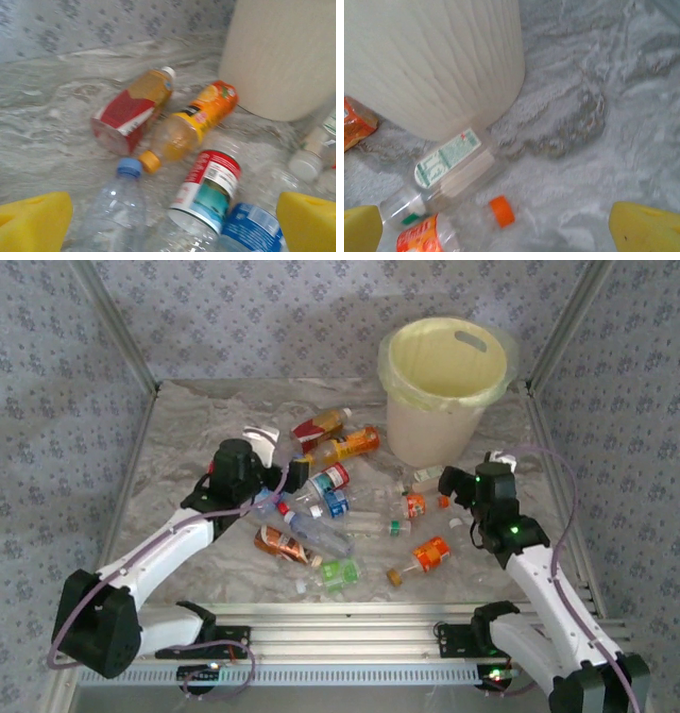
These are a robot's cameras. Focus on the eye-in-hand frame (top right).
Would a 2 inches advance of the TCP along its approach vector fall short of the loose orange cap at (502, 211)? (yes/no)
Yes.
What lateral offset do the fingertips have to make up to be aligned with the loose orange cap at (502, 211)? Tell me briefly.
Looks like 0.3 inches to the right.
